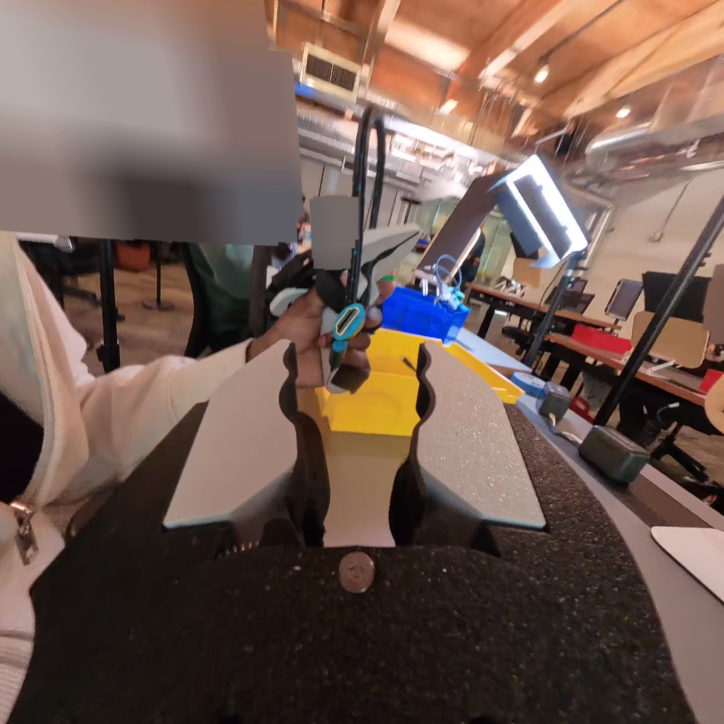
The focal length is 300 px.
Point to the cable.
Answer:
(363, 157)

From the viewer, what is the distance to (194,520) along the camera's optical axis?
0.200 ft

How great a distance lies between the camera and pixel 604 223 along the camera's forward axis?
4.914 m

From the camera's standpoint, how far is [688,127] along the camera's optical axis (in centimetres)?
275.4

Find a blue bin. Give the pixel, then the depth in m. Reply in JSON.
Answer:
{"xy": [423, 317], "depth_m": 0.866}

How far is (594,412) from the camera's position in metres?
2.194

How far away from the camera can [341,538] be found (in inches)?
10.72

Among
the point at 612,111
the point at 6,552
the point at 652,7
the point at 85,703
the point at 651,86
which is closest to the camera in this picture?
the point at 85,703

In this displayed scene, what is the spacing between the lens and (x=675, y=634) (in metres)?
0.268

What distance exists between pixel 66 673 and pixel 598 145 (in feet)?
17.313

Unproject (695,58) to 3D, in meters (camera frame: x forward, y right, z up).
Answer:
(2.563, 2.817, 2.560)

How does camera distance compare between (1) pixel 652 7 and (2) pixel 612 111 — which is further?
(2) pixel 612 111

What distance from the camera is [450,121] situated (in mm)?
4216

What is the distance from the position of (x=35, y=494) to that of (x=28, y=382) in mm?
62

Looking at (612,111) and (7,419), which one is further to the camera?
(612,111)

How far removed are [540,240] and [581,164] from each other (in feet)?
15.866

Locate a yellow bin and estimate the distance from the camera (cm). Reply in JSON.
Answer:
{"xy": [368, 407], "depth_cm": 40.5}

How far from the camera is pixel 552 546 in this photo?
0.058 metres

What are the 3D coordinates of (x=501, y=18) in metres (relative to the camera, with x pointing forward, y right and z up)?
(3.145, 1.443, 3.555)

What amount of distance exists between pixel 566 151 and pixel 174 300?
18.697ft
